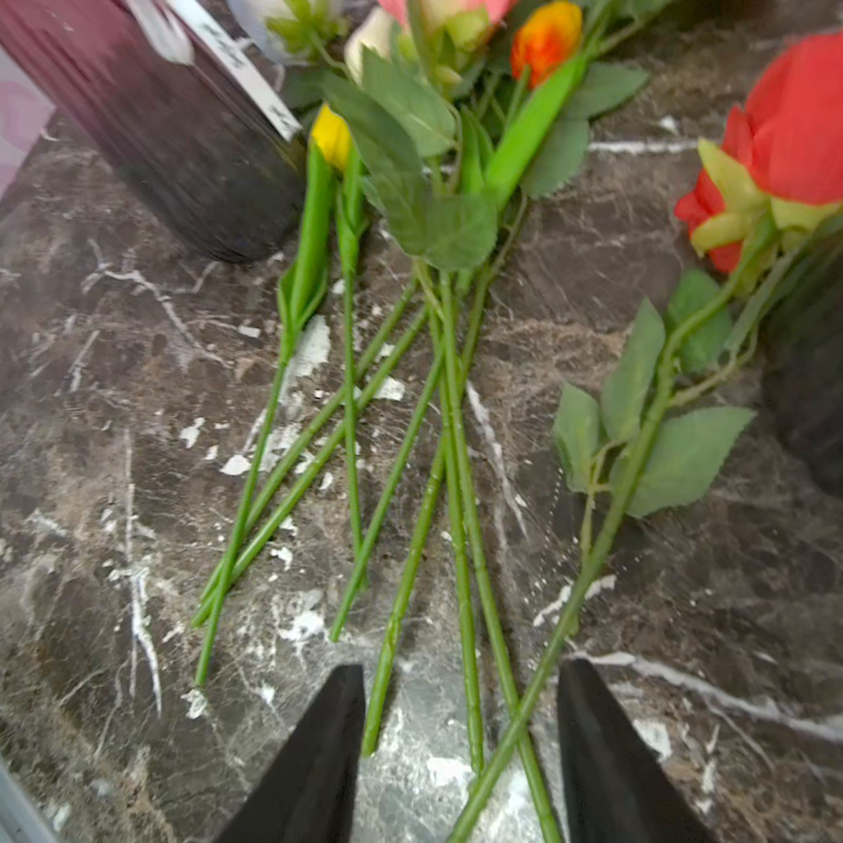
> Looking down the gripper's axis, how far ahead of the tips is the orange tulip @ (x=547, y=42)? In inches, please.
9.8 in in the pointing direction.
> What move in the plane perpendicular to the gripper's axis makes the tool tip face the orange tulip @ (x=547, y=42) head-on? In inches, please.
About 1.9 in right and 5.7 in up.
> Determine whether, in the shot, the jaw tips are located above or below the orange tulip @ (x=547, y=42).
In the shot, the jaw tips are below the orange tulip @ (x=547, y=42).
